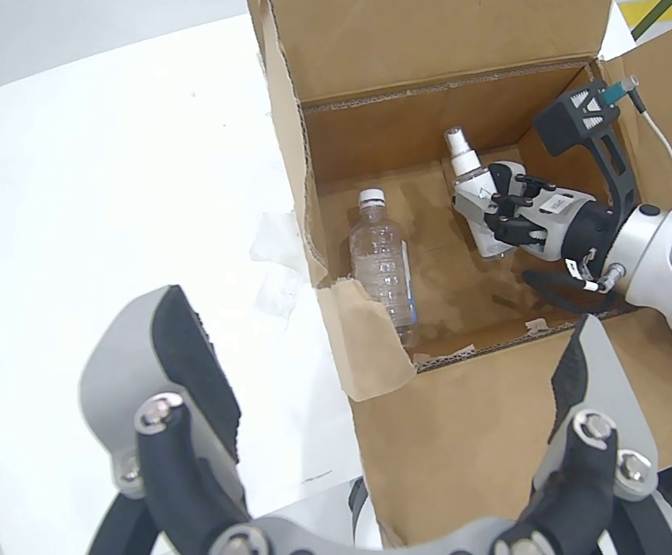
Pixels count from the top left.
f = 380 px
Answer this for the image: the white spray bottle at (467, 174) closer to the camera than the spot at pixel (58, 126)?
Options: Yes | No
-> Yes
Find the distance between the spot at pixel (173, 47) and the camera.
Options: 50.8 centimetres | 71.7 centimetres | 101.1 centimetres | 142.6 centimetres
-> 50.8 centimetres
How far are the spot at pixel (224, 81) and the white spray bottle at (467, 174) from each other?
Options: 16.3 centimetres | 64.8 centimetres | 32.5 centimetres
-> 32.5 centimetres
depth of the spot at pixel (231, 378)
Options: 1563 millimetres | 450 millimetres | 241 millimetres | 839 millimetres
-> 450 millimetres
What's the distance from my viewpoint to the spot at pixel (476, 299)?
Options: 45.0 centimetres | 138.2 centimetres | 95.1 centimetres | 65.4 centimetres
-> 45.0 centimetres
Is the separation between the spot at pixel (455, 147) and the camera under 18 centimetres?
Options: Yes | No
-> No
